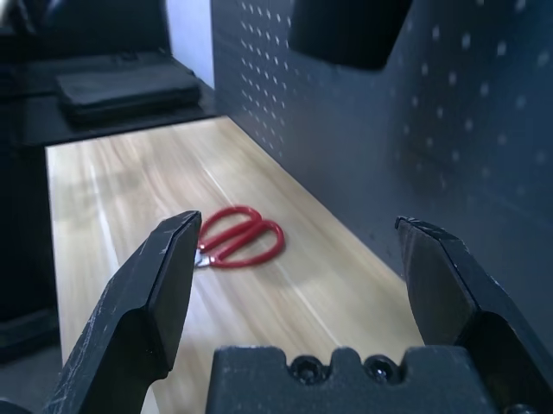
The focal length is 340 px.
Operator: I need to know which is nearer the camera, point [430, 28] or point [424, 291].
Robot: Point [424, 291]
Operator: How much is the distance from point [27, 274] to point [85, 220]?
Robot: 66.3 cm
Operator: What depth does the camera see point [334, 18] at?
Robot: 18.4 cm
Operator: How far from point [28, 303] is point [430, 28]?
Robot: 108.3 cm
